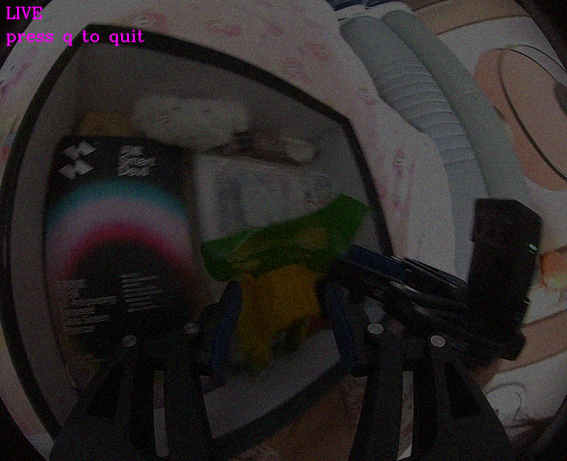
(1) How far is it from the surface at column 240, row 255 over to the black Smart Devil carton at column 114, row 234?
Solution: 8.7 cm
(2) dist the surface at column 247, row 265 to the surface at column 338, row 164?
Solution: 19.7 cm
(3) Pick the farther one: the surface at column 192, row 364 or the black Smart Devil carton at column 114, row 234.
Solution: the black Smart Devil carton at column 114, row 234
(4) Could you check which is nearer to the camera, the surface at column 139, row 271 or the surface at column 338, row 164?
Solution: the surface at column 139, row 271
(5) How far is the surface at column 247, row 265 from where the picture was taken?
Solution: 14.1 cm
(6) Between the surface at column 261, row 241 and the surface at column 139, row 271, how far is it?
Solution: 8.4 cm
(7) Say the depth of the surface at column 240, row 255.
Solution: 13.5 cm
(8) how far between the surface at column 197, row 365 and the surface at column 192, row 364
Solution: 0.4 cm
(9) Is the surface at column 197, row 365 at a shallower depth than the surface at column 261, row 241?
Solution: yep
